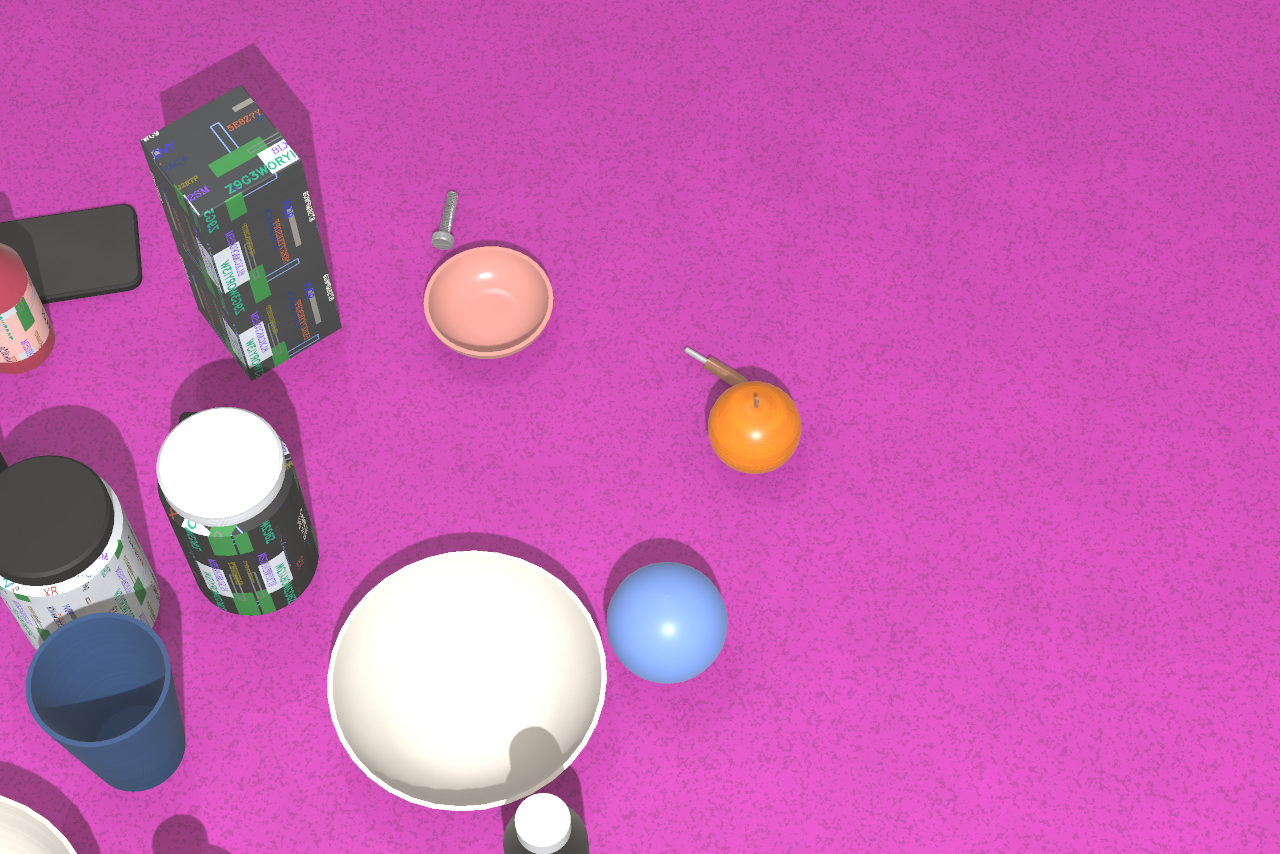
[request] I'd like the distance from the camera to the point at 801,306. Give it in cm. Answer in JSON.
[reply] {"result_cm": 145}
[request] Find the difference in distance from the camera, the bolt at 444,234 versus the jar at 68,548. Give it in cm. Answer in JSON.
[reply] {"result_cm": 24}
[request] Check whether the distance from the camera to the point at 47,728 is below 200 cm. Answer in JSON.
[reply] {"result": true}
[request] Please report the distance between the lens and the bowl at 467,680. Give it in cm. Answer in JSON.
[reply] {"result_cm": 131}
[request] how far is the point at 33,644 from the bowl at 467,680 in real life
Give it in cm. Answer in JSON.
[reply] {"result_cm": 27}
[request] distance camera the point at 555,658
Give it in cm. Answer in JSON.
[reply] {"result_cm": 131}
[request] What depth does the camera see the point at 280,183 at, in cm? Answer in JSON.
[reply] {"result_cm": 128}
